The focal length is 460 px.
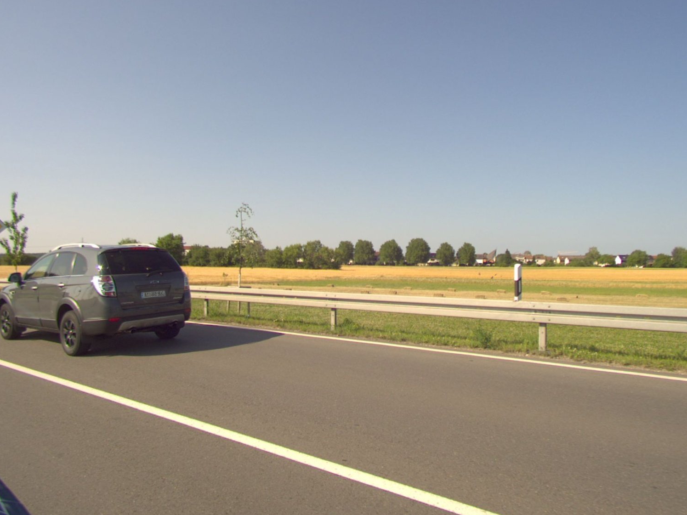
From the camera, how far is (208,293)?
22.2 ft

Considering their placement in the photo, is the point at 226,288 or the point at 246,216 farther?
the point at 246,216

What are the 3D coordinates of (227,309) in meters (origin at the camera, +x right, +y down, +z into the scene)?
(-1.78, 0.77, 7.06)

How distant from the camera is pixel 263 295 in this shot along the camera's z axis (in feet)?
33.5

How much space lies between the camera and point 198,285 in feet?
22.0

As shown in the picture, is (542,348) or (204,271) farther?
(542,348)

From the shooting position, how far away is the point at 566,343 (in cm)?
2113

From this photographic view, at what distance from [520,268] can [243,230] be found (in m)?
9.33

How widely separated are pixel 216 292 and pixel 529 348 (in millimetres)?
16986

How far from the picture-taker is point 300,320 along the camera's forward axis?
10.8 meters

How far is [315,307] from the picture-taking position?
30.7ft

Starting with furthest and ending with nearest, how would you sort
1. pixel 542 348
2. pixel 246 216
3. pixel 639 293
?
pixel 639 293 > pixel 542 348 > pixel 246 216

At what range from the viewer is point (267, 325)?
33.3 feet

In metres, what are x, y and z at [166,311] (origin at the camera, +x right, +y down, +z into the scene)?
(-2.44, 0.73, 6.36)

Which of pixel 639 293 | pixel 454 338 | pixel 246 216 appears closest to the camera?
pixel 246 216

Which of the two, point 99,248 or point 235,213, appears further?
point 235,213

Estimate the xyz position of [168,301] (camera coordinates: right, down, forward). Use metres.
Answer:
(-2.41, 0.59, 6.36)

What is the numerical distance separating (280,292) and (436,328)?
1689cm

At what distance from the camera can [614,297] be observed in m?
50.8

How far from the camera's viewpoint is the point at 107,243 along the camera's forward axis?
7239 millimetres

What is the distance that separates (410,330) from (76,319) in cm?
1961

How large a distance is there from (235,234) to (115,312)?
27.4ft

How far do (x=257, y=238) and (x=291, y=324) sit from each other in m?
5.21
